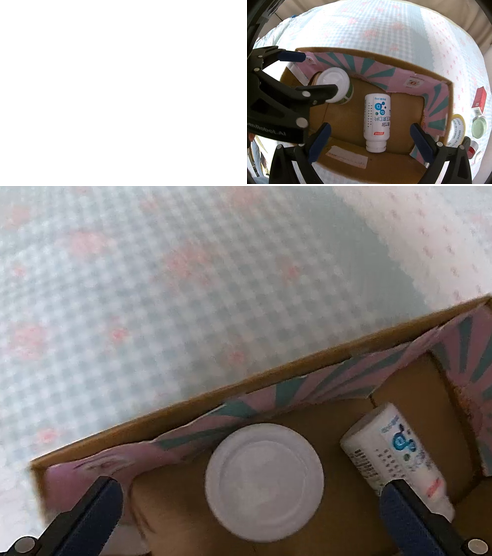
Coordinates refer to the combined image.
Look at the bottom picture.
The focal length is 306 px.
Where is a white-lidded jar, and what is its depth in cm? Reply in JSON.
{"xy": [264, 482], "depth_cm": 15.2}
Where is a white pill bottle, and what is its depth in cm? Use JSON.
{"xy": [397, 460], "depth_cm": 17.3}
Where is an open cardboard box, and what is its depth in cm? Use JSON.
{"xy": [88, 450], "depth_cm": 11.8}
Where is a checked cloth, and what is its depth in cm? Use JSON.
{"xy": [153, 263], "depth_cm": 22.6}
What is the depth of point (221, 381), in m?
0.207
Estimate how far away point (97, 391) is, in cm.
19.8
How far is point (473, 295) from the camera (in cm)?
25.1
